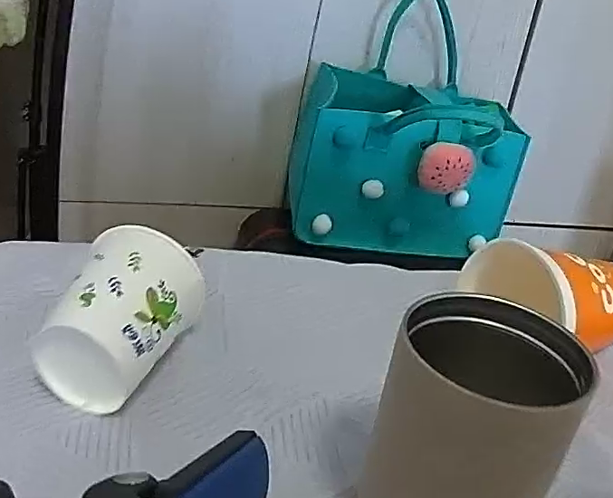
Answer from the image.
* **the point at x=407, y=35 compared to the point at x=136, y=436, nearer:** the point at x=136, y=436
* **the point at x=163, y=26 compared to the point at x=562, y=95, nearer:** the point at x=163, y=26
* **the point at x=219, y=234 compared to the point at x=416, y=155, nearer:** the point at x=416, y=155
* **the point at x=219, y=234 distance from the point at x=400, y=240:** 294 mm
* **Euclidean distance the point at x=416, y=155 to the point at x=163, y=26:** 387 mm
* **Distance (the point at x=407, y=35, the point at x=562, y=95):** 314 mm
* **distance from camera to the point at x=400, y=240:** 891 mm
